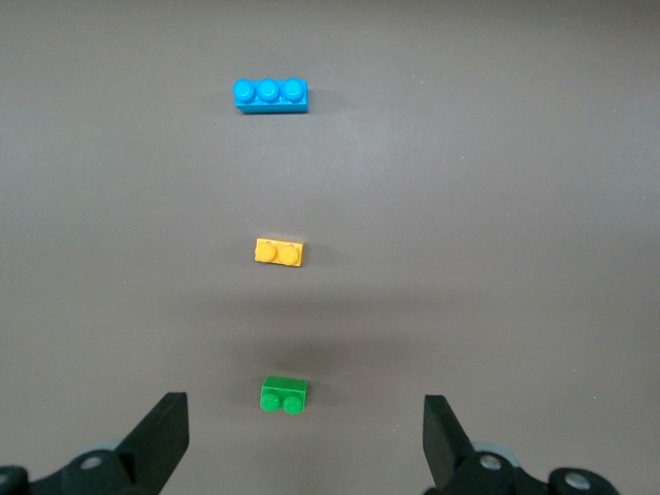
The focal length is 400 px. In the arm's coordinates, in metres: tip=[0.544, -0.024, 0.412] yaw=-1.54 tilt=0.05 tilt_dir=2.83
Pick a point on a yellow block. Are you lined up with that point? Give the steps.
Yellow block: pixel (279, 252)
Spot straight below the gripper: (331, 255)
Gap right in the picture ≈ -0.068 m
Gap up in the picture ≈ 0.012 m
Picture right, in the arm's axes = (cos(yaw), sin(yaw)) = (cos(-1.54), sin(-1.54)) = (0.031, -1.000)
Picture up, in the arm's axes = (-sin(yaw), cos(yaw)) = (1.000, 0.031)
Move = gap right × picture right + gap up × picture up = -0.068 × (0.031, -1.000) + 0.012 × (1.000, 0.031) = (0.010, 0.068) m
Target = tip + move = (0.544, -0.024) + (0.010, 0.068) = (0.554, 0.044) m
Distance to move = √(0.010² + 0.068²) = 0.069 m
Lined up (within 0.02 m)? 0.069 ≥ 0.02, so no
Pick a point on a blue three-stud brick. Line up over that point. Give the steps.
Blue three-stud brick: pixel (269, 95)
Spot straight below the gripper: (331, 255)
Gap right in the picture ≈ -0.074 m
Gap up in the picture ≈ 0.216 m
Picture right, in the arm's axes = (cos(yaw), sin(yaw)) = (cos(-1.54), sin(-1.54)) = (0.031, -1.000)
Picture up, in the arm's axes = (-sin(yaw), cos(yaw)) = (1.000, 0.031)
Move = gap right × picture right + gap up × picture up = -0.074 × (0.031, -1.000) + 0.216 × (1.000, 0.031) = (0.214, 0.081) m
Target = tip + move = (0.544, -0.024) + (0.214, 0.081) = (0.758, 0.057) m
Distance to move = √(0.214² + 0.081²) = 0.229 m
Already lined up (within 0.02 m)? 0.229 ≥ 0.02, so no
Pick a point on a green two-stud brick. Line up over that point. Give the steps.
Green two-stud brick: pixel (284, 395)
Spot straight below the gripper: (331, 255)
Gap right in the picture ≈ -0.070 m
Gap up in the picture ≈ -0.192 m
Picture right, in the arm's axes = (cos(yaw), sin(yaw)) = (cos(-1.54), sin(-1.54)) = (0.031, -1.000)
Picture up, in the arm's axes = (-sin(yaw), cos(yaw)) = (1.000, 0.031)
Move = gap right × picture right + gap up × picture up = -0.070 × (0.031, -1.000) + (-0.192) × (1.000, 0.031) = (-0.194, 0.064) m
Target = tip + move = (0.544, -0.024) + (-0.194, 0.064) = (0.350, 0.040) m
Distance to move = √((-0.194)² + 0.064²) = 0.204 m
Already lined up (within 0.02 m)? 0.204 ≥ 0.02, so no
